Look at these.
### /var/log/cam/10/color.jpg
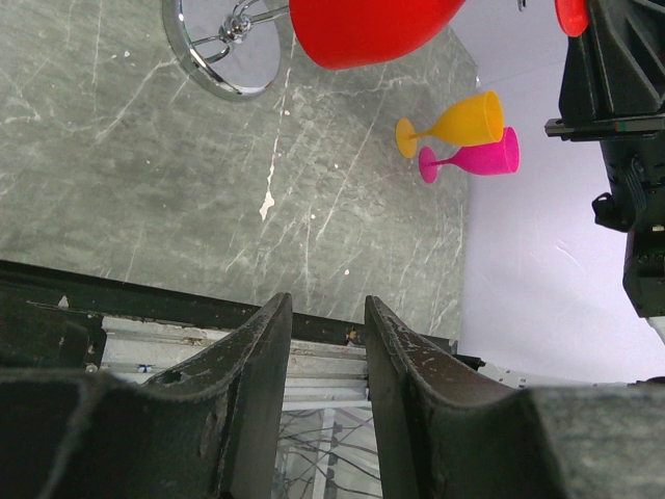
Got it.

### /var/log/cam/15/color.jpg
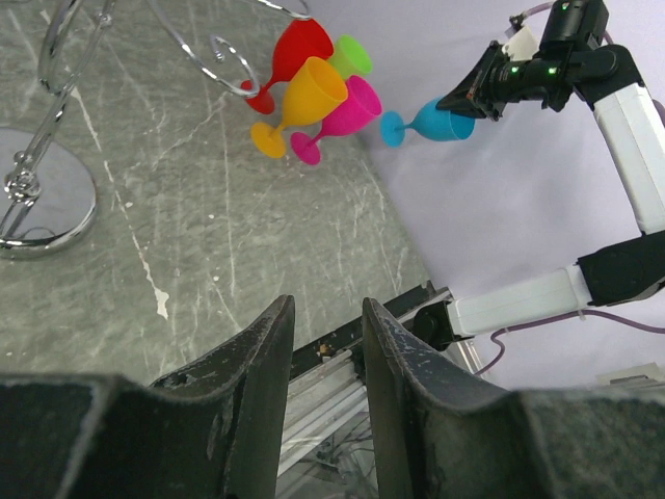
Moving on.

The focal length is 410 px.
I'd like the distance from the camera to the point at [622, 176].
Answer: 47.5 cm.
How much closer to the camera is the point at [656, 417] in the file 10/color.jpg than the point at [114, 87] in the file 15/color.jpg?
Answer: 52.3 cm.
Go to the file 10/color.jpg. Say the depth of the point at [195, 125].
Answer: 43.4 cm.
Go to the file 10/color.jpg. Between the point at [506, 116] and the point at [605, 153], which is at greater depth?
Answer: The point at [506, 116].
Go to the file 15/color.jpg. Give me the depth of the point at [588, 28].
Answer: 51.7 cm.
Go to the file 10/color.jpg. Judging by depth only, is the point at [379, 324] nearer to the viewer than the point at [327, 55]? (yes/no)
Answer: Yes.
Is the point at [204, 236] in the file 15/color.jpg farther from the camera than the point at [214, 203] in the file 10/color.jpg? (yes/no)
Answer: Yes.
